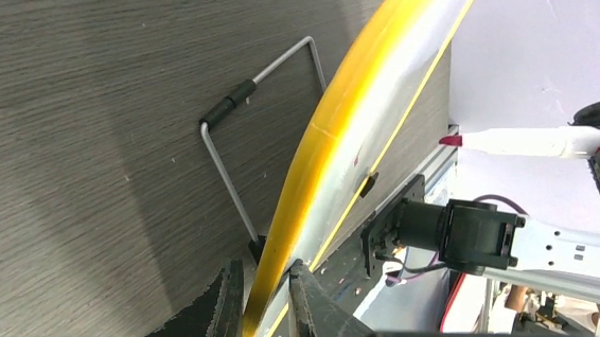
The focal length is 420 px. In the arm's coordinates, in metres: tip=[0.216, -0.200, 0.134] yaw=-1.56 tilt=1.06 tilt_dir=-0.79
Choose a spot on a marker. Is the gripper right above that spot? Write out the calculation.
Marker: at (562, 141)
Going straight down, the gripper lands at: (86, 221)
Gap right in the picture ≈ 0.045 m
Gap up in the picture ≈ 0.046 m
Picture right, in the arm's axes = (cos(yaw), sin(yaw)) = (cos(-1.56), sin(-1.56)) = (0.011, -1.000)
Picture up, in the arm's axes = (-sin(yaw), cos(yaw)) = (1.000, 0.011)
Move = gap right × picture right + gap up × picture up = 0.045 × (0.011, -1.000) + 0.046 × (1.000, 0.011) = (0.046, -0.044) m
New position = tip + move = (0.216, -0.200) + (0.046, -0.044) = (0.262, -0.244) m
Length of the move = √(0.046² + (-0.044)²) = 0.064 m
Lined up (within 0.02 m)? 0.064 ≥ 0.02, so no
